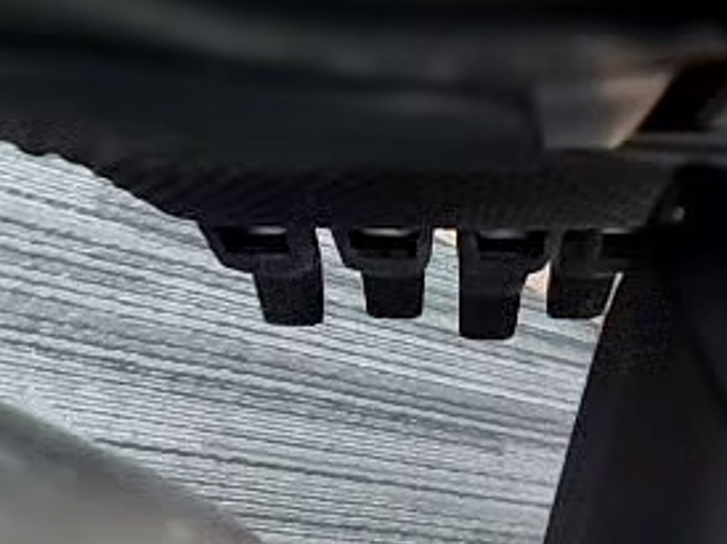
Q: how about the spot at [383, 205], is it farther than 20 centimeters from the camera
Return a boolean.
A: False
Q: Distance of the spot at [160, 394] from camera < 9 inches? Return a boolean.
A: False
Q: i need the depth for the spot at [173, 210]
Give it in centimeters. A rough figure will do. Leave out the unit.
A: 8
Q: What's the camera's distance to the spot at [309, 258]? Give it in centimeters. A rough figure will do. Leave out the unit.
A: 13
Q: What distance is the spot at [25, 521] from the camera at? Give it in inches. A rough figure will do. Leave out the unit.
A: 3
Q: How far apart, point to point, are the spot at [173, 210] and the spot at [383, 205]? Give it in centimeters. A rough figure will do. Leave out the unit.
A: 2
